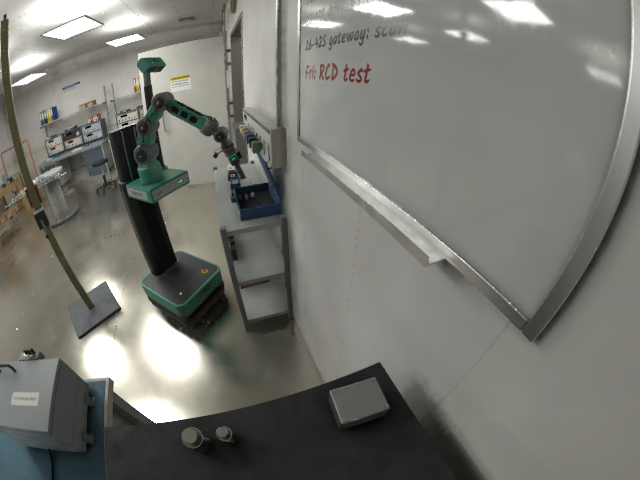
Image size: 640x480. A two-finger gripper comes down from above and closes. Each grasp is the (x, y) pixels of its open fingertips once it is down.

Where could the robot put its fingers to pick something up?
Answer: [[219, 446], [236, 427]]

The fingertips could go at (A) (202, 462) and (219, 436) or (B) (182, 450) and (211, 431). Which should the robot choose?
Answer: B

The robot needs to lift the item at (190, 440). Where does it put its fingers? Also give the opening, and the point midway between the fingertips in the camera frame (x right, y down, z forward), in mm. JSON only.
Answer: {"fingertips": [[188, 454], [205, 428]], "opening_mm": 59, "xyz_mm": [-207, 339, 325]}

